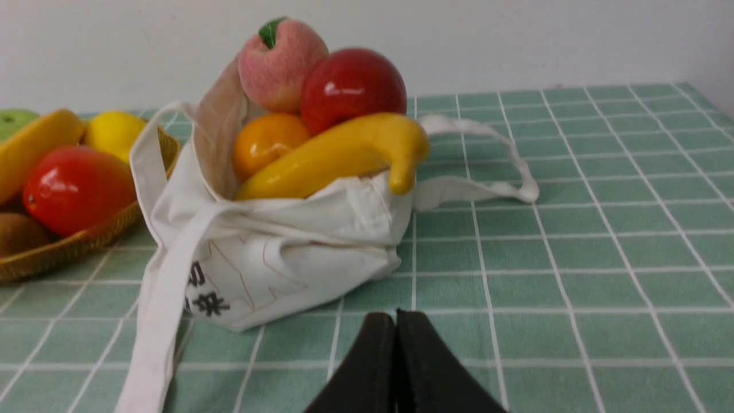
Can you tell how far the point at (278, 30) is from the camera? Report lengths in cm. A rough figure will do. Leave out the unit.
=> 42
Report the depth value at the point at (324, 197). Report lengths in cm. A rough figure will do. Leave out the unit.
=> 32
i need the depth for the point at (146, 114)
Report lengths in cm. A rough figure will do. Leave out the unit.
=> 65
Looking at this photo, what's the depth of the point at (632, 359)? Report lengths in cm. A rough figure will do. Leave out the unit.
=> 29
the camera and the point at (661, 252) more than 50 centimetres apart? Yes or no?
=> No
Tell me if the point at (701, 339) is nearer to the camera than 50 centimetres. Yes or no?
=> Yes
